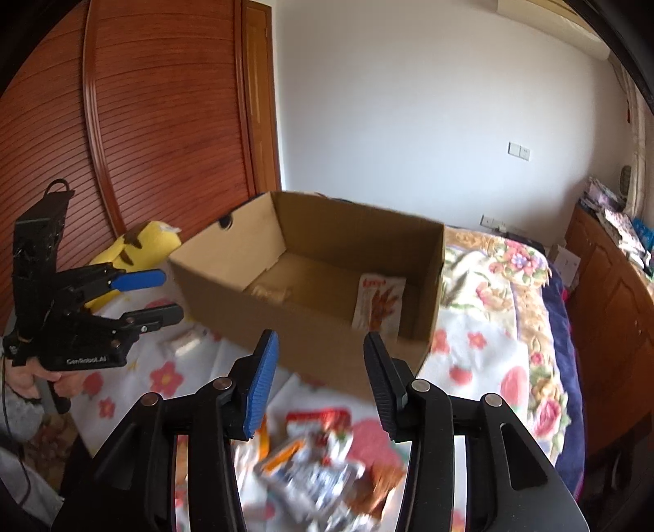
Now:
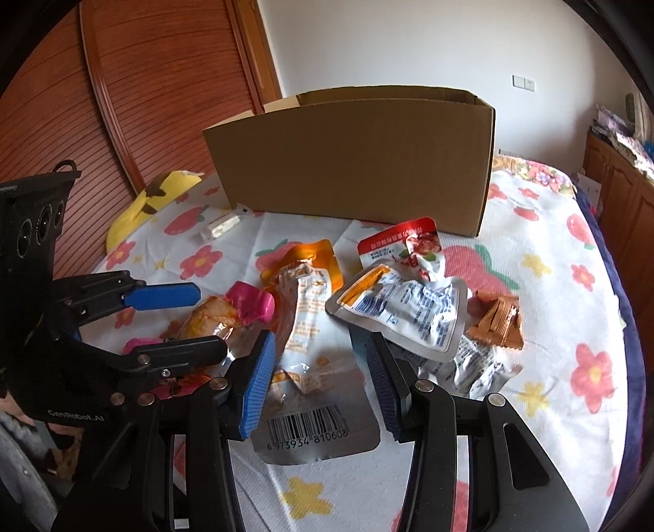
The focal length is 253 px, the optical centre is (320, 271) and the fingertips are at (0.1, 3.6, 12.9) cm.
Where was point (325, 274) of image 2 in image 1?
[257, 440]
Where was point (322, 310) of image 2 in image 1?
[251, 470]
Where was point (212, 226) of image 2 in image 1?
[176, 344]
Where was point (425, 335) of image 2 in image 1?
[312, 504]
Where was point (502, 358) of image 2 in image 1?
[364, 522]
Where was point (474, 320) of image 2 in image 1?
[357, 491]
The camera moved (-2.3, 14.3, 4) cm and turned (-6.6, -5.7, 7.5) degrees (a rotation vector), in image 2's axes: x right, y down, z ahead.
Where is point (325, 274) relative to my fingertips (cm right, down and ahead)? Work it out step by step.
Match in image 1: (257, 440)
Lens distortion: too large to triangulate
Depth by eye ≈ 17.3 cm
Right of the camera = (x − centre x) × depth ÷ focal length = (325 − 320) × 17.3 ÷ 253 = 0.3 cm
Down from the camera = (y − centre y) × depth ÷ focal length = (274 − 271) × 17.3 ÷ 253 = 0.2 cm
From the fingertips = (right, down, depth) − fingertips = (0.3, 0.2, 17.3) − (0.1, 3.6, 12.9) = (0.2, -3.4, 4.4) cm
Would the fingertips close on that exact spot? no
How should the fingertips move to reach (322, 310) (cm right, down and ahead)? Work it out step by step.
Match in image 1: (251, 470)
Lens distortion: too large to triangulate
Depth by eye ≈ 15.1 cm
Right of the camera = (x − centre x) × depth ÷ focal length = (322 − 320) × 15.1 ÷ 253 = 0.1 cm
Down from the camera = (y − centre y) × depth ÷ focal length = (310 − 271) × 15.1 ÷ 253 = 2.3 cm
From the fingertips = (right, down, depth) − fingertips = (0.1, 2.3, 15.1) − (0.1, 3.6, 12.9) = (0.0, -1.3, 2.2) cm
Would the fingertips close on that exact spot? no
